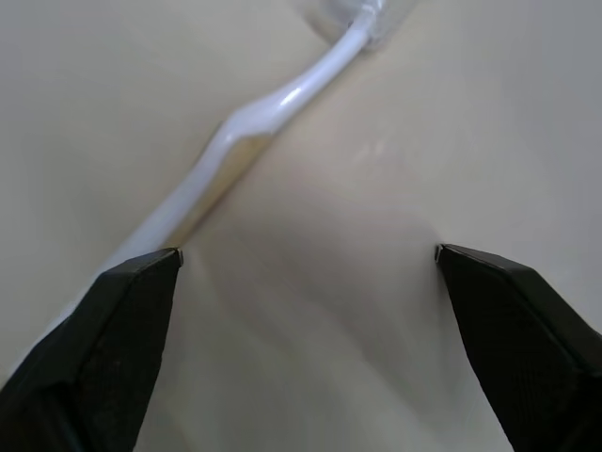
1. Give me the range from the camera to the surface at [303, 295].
3.9 inches
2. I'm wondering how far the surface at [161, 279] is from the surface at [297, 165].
1.8 inches
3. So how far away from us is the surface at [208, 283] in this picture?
3.9 inches
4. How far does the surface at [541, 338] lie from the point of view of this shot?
2.5 inches
